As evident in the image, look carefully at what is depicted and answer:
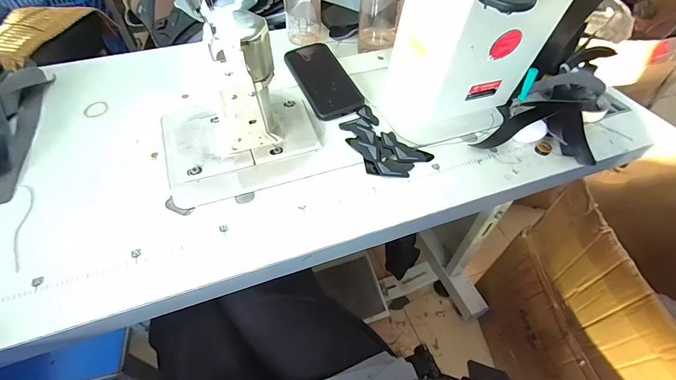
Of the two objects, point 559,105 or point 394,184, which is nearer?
point 394,184

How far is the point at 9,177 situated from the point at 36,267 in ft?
0.557

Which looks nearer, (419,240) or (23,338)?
(23,338)

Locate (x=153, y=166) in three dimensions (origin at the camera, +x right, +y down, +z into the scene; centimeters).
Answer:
(-25.4, -3.3, 46.3)

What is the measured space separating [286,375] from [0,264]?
350mm

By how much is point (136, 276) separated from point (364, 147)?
32.7 cm

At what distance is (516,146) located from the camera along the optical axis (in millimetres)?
510

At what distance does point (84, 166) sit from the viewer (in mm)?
475

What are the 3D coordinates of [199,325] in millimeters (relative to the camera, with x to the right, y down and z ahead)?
(-196, 192, 476)

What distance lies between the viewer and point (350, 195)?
1.477ft

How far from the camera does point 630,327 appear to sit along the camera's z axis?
0.556m

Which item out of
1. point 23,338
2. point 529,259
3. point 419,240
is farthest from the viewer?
point 419,240

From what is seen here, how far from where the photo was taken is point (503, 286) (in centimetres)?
92.3

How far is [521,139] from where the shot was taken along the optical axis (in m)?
0.518

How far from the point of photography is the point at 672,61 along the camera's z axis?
98.4cm

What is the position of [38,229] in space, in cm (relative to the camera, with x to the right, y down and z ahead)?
(-36.4, 4.8, 40.8)

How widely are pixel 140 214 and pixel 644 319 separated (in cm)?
75.0

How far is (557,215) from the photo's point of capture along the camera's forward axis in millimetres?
717

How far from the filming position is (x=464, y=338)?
108.5cm

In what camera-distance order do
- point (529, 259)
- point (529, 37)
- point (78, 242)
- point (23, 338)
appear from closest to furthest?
point (23, 338) < point (78, 242) < point (529, 37) < point (529, 259)

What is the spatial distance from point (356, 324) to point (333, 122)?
300mm

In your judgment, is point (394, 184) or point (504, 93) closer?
point (394, 184)

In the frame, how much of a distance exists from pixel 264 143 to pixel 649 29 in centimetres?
115.4
